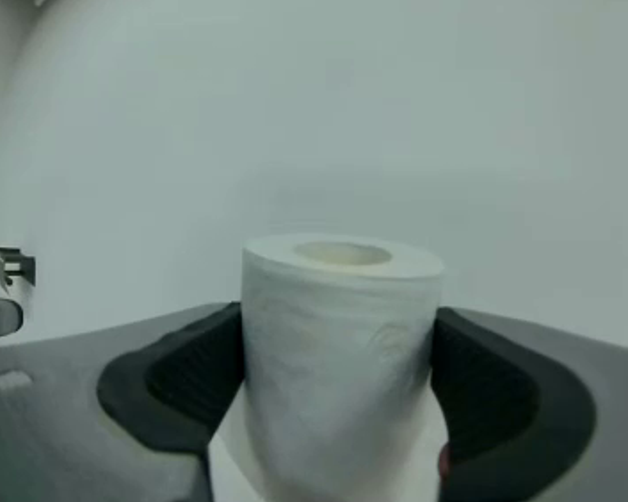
**What's the distance from my viewpoint to the surface at [561, 202]?**
It's about 29.1 centimeters away.

**What's the spatial distance between the surface at [399, 80] and the surface at [241, 31]?**
roughly 35.7 centimeters

**Camera-to-surface at [538, 289] range?**
I'd say 31.1 centimeters.

**Are the camera and the surface at [139, 57] less than 25 centimeters apart?**
no

**distance camera the surface at [571, 255]**
I'd estimate 29.2 centimeters.

**Report the depth value at the surface at [399, 80].**
Looks like 34.6 centimeters.

